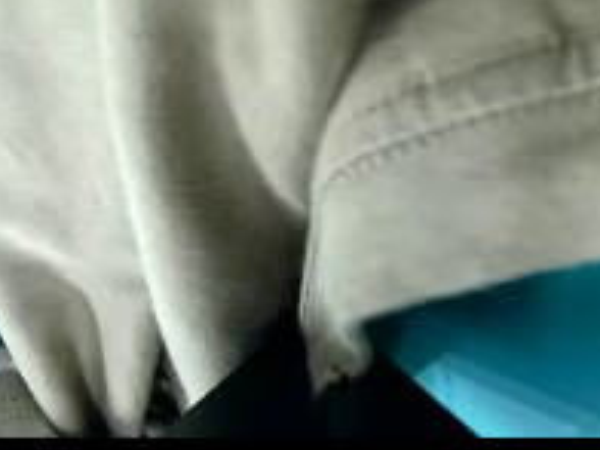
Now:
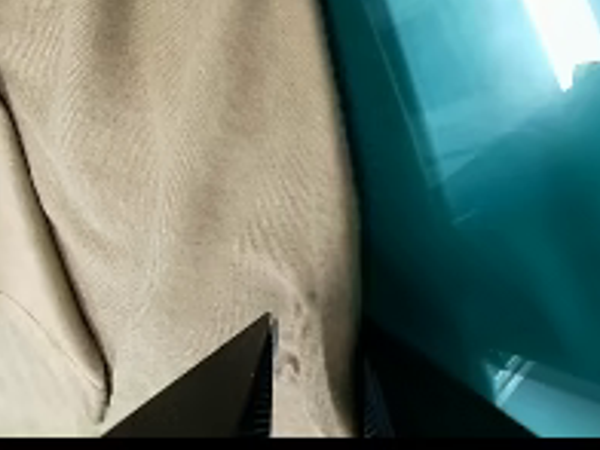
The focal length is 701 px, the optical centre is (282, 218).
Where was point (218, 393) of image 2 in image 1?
on the gripper
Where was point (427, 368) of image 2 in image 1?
on the gripper
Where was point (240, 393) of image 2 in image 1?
on the gripper
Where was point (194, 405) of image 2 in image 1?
on the gripper
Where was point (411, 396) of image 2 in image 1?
on the gripper
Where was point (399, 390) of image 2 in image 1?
on the gripper
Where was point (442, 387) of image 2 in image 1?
on the gripper
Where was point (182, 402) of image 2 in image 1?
on the gripper
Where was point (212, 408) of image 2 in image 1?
on the gripper
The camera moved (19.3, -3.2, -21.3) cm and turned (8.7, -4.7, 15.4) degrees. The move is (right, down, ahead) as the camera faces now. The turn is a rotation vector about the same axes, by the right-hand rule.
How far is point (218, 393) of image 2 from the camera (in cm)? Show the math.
Same point in image 1: it moves with the camera, so can't triangulate
Estimated depth ~ 14.6 cm
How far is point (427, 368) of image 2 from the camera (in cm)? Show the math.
Same point in image 1: it moves with the camera, so can't triangulate
Estimated depth ~ 15.6 cm
